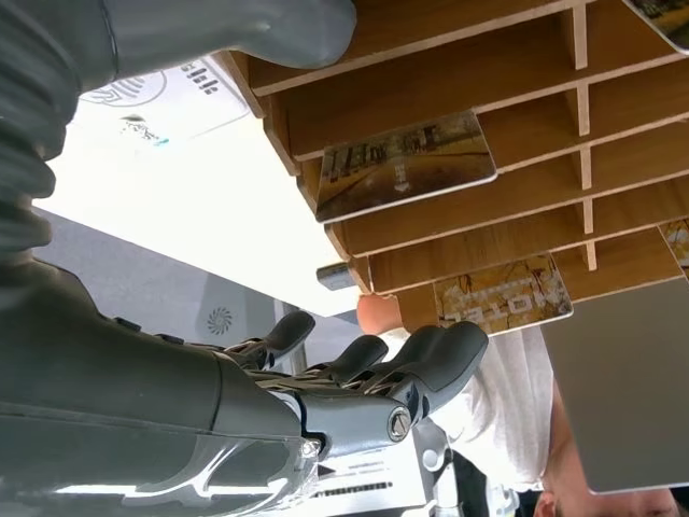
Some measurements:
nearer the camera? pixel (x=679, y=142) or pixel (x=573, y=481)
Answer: Pixel (x=679, y=142) is closer.
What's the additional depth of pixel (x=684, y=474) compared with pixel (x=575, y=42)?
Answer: The gap is 5.8 inches.
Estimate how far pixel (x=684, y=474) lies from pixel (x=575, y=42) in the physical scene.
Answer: They're about 11.5 inches apart.
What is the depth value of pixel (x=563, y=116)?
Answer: Pixel (x=563, y=116) sits about 6.5 inches away.
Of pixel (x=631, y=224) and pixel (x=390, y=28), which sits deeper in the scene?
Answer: Pixel (x=631, y=224), by depth.
